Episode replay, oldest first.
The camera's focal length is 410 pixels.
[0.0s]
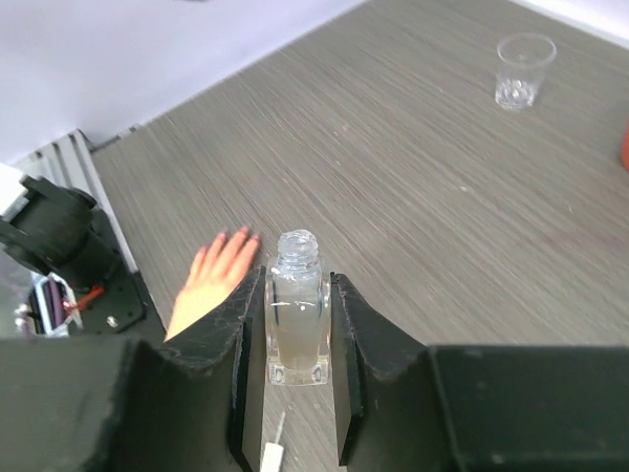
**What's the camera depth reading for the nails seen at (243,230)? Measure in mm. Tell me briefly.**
495 mm.

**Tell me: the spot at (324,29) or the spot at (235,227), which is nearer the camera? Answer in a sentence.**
The spot at (235,227) is in front.

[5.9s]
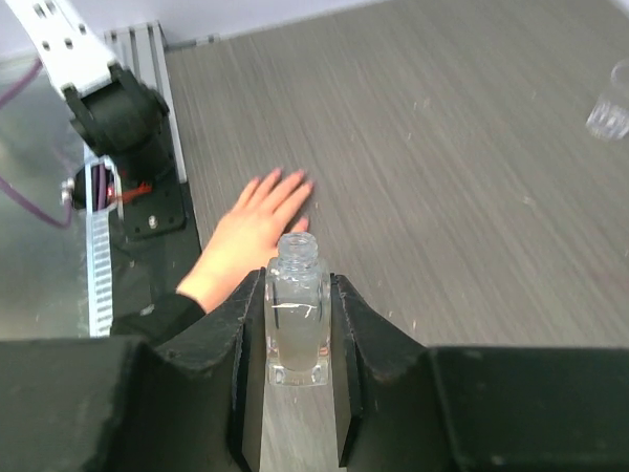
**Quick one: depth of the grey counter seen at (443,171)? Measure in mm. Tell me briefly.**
Approximately 498 mm.

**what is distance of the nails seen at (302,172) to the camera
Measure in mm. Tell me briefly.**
Maybe 495 mm.

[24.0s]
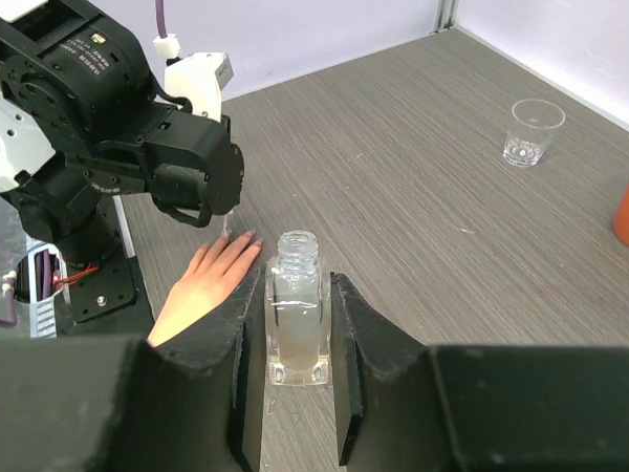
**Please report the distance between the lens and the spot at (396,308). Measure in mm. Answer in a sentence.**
I'd say 442 mm.

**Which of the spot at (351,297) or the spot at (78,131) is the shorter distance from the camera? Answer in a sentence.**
That's the spot at (351,297).

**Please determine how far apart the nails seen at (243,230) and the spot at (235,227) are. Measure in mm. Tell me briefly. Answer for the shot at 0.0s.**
Roughly 23 mm in a straight line.

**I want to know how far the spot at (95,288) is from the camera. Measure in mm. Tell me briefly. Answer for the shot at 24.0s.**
Depth: 468 mm.

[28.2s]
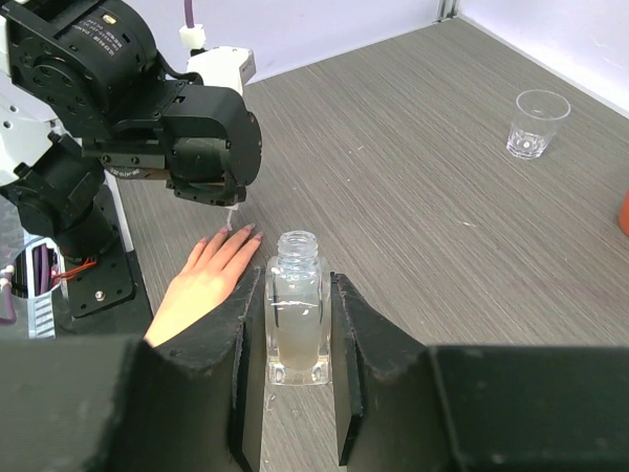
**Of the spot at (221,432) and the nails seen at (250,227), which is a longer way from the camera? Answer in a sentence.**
The nails seen at (250,227), it's more distant.

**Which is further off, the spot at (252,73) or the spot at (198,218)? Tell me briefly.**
Farther: the spot at (198,218)

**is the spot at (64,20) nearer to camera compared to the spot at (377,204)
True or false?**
True

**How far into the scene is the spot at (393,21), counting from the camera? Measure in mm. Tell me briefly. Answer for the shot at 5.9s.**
About 644 mm from the camera.

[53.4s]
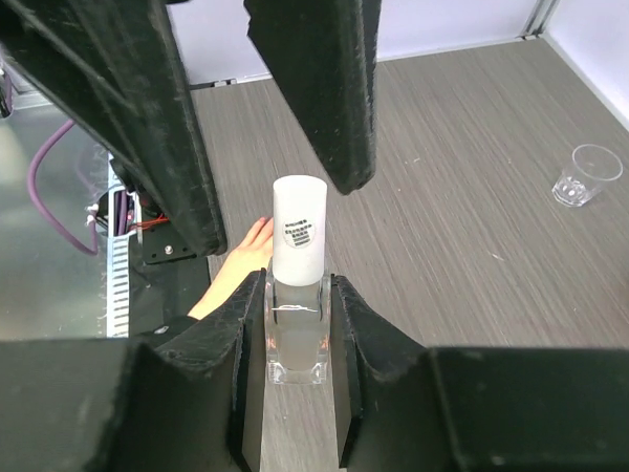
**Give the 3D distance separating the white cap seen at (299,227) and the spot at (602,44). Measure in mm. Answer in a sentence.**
They're about 869 mm apart.

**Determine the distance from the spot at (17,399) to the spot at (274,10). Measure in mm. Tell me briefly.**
~119 mm

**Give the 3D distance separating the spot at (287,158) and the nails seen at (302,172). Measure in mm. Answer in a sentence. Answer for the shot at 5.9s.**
My estimate is 37 mm.

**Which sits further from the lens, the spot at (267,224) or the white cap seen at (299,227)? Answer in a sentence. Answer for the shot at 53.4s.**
The spot at (267,224), it's more distant.

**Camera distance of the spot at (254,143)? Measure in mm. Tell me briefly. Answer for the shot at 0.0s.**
Depth: 590 mm.

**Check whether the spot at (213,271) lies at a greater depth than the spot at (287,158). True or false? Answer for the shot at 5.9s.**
False

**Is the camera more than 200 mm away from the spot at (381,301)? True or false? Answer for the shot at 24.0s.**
True

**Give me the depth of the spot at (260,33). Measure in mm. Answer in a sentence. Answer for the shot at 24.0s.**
It's about 719 mm away.

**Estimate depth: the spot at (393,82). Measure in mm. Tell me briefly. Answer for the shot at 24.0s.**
Roughly 714 mm from the viewpoint.

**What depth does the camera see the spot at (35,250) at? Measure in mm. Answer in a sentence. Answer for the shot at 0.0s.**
That's 390 mm.

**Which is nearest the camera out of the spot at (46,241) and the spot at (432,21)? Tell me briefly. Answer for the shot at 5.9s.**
the spot at (46,241)

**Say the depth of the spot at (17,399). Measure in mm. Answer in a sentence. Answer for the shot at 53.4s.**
It's about 31 mm away.

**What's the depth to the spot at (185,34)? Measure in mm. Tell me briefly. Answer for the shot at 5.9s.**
Roughly 700 mm from the viewpoint.

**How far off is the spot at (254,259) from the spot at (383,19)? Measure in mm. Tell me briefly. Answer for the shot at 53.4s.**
roughly 547 mm

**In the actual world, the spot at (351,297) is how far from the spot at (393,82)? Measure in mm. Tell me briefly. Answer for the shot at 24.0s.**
approx 677 mm

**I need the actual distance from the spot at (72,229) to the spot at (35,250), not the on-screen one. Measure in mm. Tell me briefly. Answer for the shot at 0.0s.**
Around 37 mm, point to point.

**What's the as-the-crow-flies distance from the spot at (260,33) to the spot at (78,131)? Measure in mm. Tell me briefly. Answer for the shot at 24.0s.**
Around 542 mm, point to point.

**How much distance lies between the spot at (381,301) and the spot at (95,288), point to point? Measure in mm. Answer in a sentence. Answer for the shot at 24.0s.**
I get 327 mm.

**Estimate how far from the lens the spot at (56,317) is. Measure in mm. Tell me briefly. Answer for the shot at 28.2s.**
446 mm or so.

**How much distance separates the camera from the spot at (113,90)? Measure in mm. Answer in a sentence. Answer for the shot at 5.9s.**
It's about 391 mm away.

